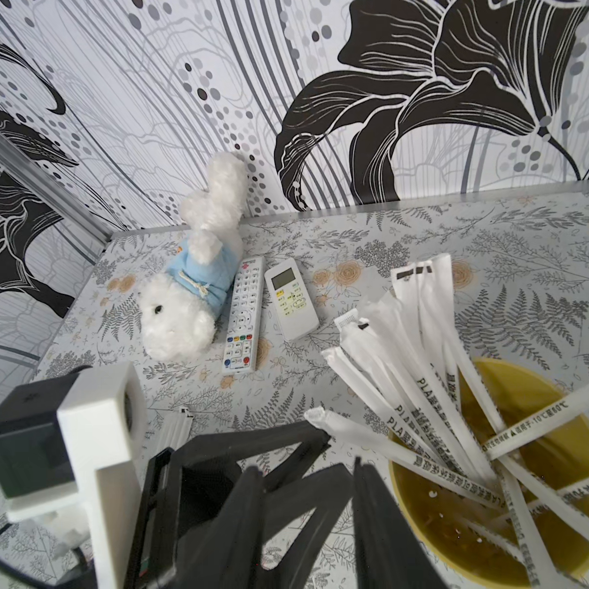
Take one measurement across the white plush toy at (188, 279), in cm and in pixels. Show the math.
Actual span ≈ 30.2 cm
Endpoints: (160, 360), (233, 155)
Span in the image = √((233 − 160)² + (360 − 155)²) = 218 px
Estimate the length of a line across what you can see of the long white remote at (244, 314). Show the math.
Actual span ≈ 17.4 cm
Endpoints: (237, 371), (252, 258)
Span in the image = √((252 − 237)² + (371 − 258)²) = 114 px
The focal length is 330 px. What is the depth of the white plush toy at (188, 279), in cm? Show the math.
Depth = focal length × actual span / span in the image = 330 × 30.2 / 218 = 45.7 cm
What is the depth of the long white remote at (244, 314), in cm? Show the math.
Depth = focal length × actual span / span in the image = 330 × 17.4 / 114 = 50.4 cm
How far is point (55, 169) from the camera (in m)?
0.68
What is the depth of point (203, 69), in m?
0.45
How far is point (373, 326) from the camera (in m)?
0.19
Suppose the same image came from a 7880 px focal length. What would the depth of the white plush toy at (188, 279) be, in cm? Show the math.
Depth = focal length × actual span / span in the image = 7880 × 30.2 / 218 = 1091.6 cm
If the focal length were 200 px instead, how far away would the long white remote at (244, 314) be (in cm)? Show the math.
Depth = focal length × actual span / span in the image = 200 × 17.4 / 114 = 30.5 cm
